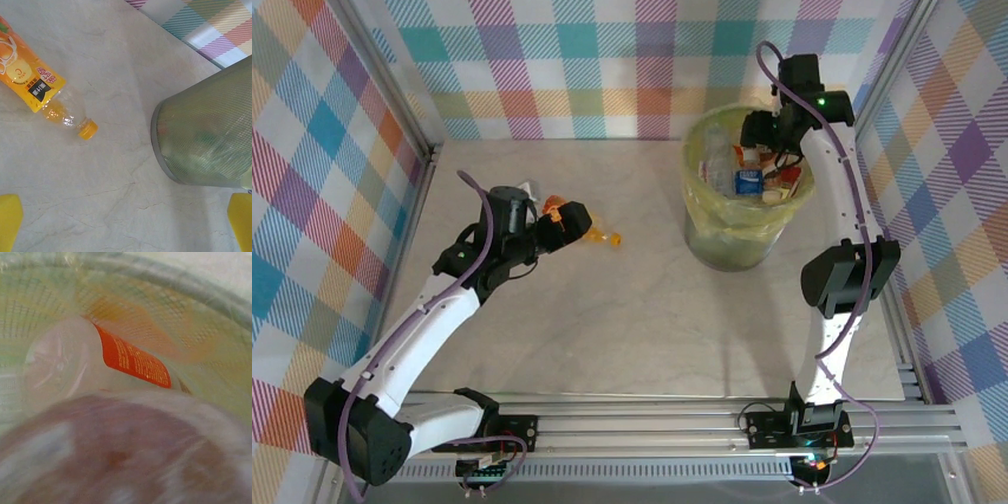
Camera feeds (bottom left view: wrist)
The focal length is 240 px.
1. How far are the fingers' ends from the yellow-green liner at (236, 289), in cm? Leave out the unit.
6.6
